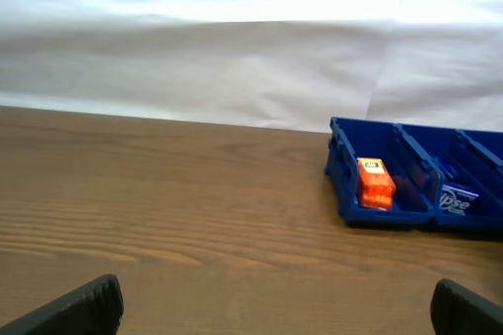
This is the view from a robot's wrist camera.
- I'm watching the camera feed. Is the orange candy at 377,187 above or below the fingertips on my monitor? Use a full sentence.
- The orange candy at 377,187 appears above the fingertips in the 2D image.
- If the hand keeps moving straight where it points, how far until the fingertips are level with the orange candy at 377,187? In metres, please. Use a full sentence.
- The orange candy at 377,187 lies ahead of the gripper tips, along the gripper axis, by 0.292 m.
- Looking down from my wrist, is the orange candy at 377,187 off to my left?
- No
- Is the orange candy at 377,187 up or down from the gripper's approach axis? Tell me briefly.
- It's down.
